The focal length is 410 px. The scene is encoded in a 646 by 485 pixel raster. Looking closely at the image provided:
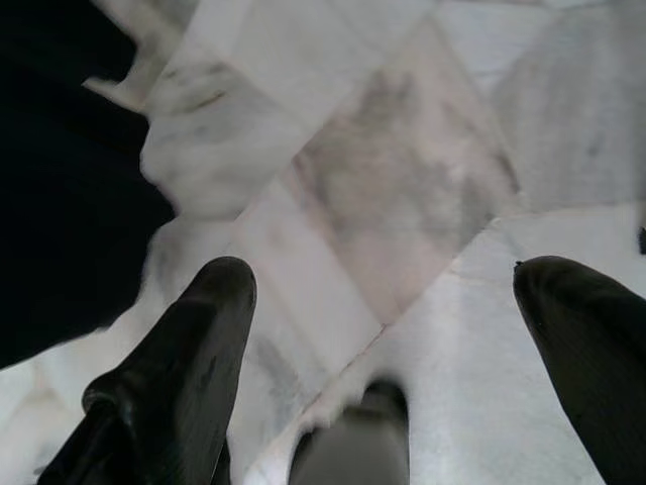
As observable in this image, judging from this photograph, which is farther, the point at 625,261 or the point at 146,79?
the point at 146,79

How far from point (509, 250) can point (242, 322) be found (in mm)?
605

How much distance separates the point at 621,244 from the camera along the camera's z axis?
587 mm

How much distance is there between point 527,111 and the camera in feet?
2.10

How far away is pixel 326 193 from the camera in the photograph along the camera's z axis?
0.69 meters

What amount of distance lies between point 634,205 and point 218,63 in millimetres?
764

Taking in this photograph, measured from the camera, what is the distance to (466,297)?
0.62 m

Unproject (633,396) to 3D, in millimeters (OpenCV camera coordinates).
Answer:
(50, 26, 65)

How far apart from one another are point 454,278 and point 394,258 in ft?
0.32

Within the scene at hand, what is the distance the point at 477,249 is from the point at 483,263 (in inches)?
0.92

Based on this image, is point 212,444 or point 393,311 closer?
point 212,444

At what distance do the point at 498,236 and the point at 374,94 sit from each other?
31.5cm

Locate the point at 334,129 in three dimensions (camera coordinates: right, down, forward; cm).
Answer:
(2.0, -18.7, 70.6)

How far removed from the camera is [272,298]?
68.2cm

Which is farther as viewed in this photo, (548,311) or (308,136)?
(308,136)

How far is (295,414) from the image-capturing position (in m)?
0.65

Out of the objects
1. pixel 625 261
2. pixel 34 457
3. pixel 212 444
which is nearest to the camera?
pixel 212 444

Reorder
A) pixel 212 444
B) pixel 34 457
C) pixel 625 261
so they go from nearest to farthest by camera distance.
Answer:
1. pixel 212 444
2. pixel 625 261
3. pixel 34 457

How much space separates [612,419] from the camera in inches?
2.76

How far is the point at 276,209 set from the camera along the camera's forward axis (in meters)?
0.71

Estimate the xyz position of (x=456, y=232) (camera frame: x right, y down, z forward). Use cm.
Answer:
(21.0, -0.6, 63.6)

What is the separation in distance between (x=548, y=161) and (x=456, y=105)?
0.17m

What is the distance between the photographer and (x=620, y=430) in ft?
0.23
